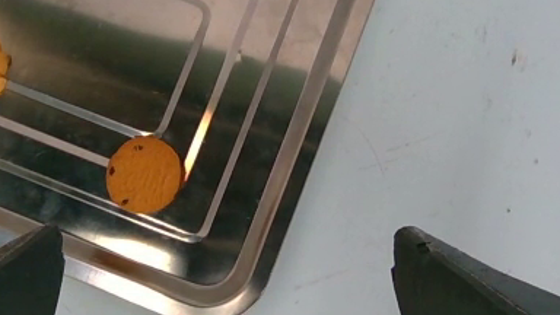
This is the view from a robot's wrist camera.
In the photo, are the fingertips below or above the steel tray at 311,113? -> Below
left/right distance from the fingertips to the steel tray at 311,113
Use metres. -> Right by 0.047 metres
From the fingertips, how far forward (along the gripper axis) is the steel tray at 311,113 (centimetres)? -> About 14.9 centimetres
